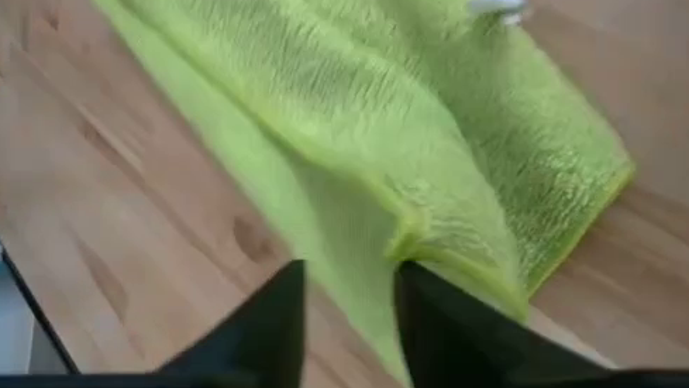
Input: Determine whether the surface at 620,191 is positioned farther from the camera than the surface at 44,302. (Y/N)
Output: N.
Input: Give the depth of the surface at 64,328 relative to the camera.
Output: 0.409 m.
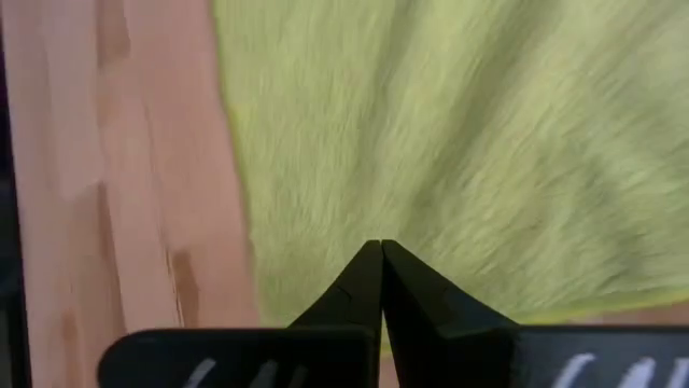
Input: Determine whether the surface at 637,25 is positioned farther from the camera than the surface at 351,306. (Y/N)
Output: Y.
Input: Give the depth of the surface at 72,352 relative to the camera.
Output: 0.207 m.
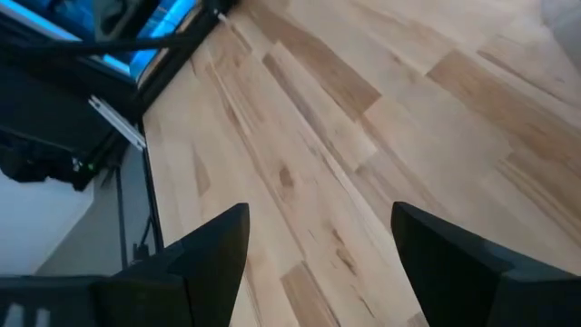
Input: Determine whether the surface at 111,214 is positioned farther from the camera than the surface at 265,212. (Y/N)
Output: Y.
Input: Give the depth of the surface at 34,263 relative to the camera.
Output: 2.953 m.
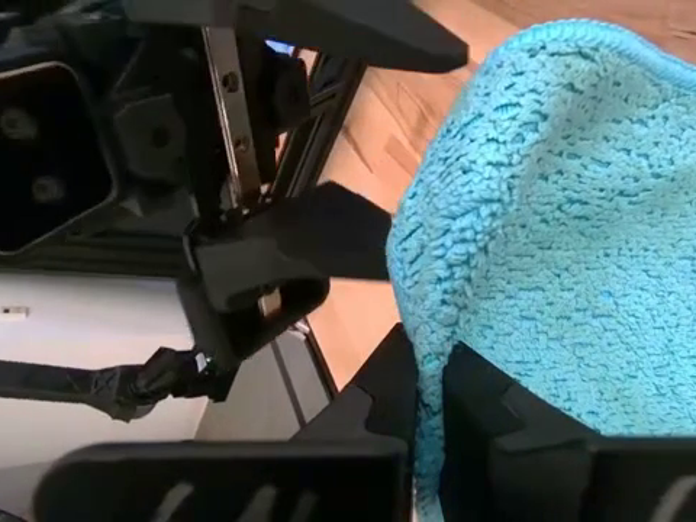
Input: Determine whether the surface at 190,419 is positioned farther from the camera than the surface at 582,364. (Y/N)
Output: Y.
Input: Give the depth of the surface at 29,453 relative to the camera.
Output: 2.646 m.
